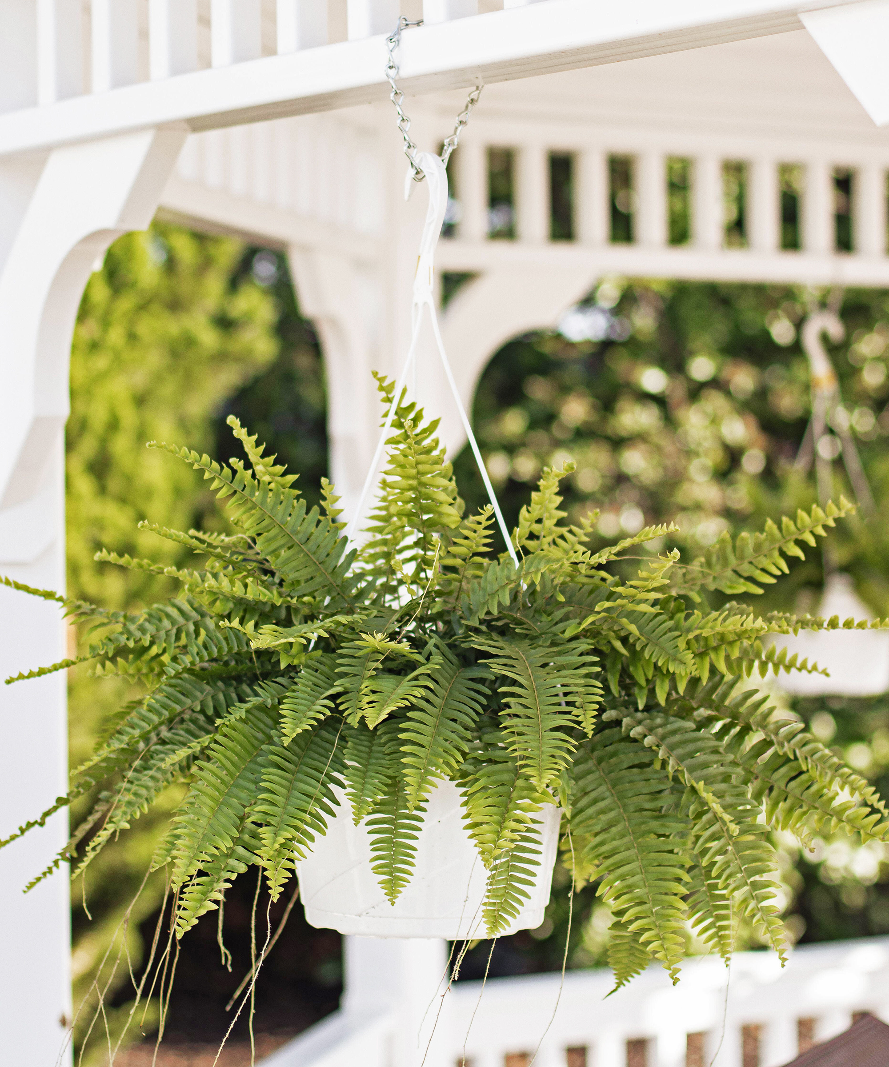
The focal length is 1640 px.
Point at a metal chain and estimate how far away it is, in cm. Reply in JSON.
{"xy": [402, 113], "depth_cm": 162.4}
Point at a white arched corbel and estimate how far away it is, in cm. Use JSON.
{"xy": [492, 329], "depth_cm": 302.4}
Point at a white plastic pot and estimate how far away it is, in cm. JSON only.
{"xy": [429, 884], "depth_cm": 152.0}
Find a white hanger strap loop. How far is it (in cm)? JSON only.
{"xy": [429, 302], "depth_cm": 164.7}
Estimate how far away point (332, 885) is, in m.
1.556
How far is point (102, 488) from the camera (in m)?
3.950
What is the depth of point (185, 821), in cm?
142.3
